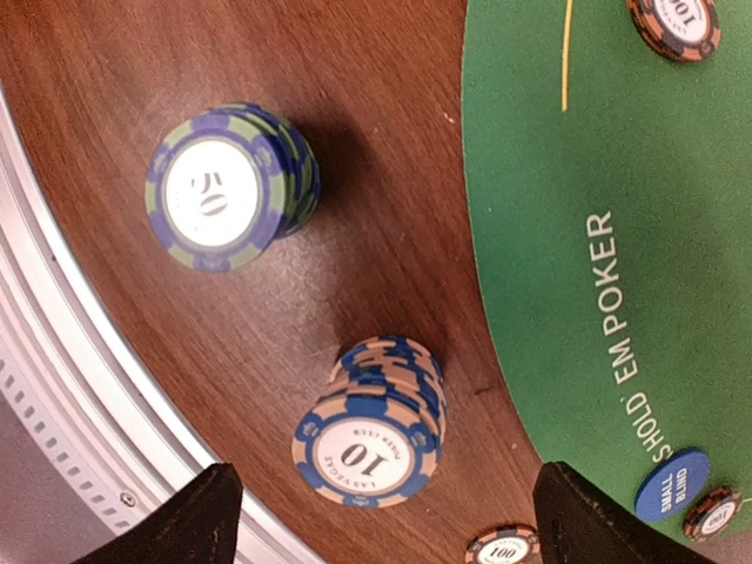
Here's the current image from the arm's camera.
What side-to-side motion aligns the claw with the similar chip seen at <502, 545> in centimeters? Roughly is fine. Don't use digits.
right six centimetres

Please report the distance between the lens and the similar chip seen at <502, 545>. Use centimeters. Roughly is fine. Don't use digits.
sixteen centimetres

